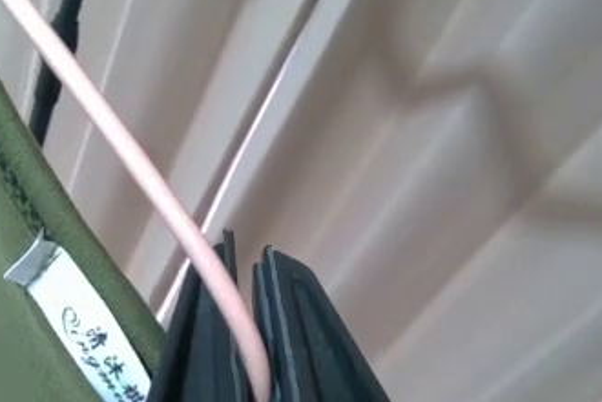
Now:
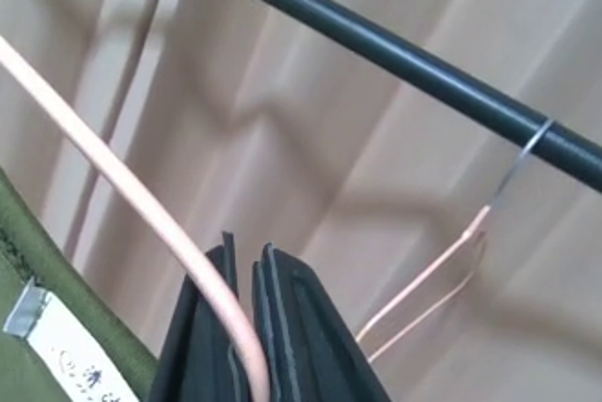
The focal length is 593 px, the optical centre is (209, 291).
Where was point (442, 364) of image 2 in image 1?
out of view
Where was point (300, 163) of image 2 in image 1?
[501, 148]
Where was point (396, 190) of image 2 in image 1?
out of view
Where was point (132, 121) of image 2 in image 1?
[298, 81]
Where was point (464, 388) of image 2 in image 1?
out of view
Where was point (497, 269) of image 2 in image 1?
out of view
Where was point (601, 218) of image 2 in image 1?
out of view
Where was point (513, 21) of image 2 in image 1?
out of view
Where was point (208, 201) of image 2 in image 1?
[372, 180]
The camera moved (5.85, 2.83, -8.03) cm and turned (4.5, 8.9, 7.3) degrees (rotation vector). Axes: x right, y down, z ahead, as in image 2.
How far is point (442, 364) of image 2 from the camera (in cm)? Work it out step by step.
In image 1: out of view, so can't triangulate
Depth by eye ≈ 63.1 cm
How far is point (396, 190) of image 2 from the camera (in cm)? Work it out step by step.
In image 1: out of view, so can't triangulate
Depth by eye ≈ 57.8 cm
